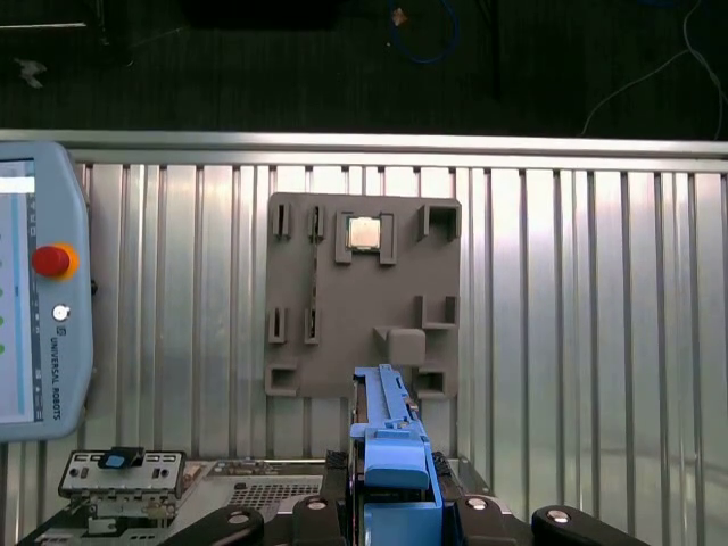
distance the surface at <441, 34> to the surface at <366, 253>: 44.7 inches
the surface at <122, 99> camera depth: 51.0 inches
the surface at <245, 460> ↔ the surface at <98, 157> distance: 14.1 inches
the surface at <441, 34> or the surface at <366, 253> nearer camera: the surface at <366, 253>
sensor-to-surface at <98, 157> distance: 19.0 inches
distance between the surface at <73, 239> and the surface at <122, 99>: 42.2 inches
